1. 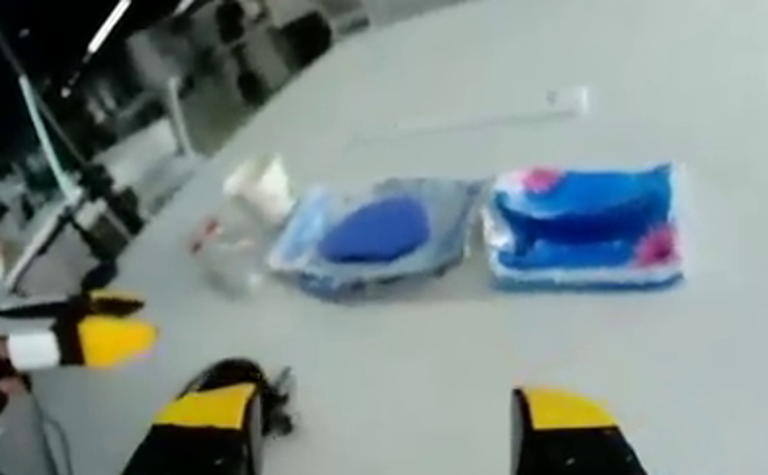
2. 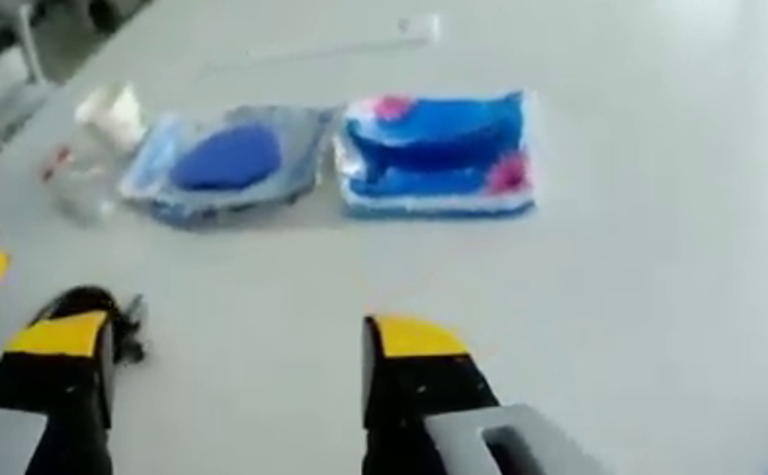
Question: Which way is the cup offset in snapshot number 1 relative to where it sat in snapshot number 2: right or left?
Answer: right

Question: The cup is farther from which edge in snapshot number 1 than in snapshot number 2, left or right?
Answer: left

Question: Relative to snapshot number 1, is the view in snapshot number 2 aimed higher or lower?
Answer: lower

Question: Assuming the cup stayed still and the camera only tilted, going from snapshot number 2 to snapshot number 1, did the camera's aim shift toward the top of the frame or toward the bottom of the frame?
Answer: toward the top of the frame

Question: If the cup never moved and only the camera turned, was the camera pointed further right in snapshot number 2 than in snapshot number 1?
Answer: yes

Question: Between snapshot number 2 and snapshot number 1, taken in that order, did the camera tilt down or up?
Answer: up

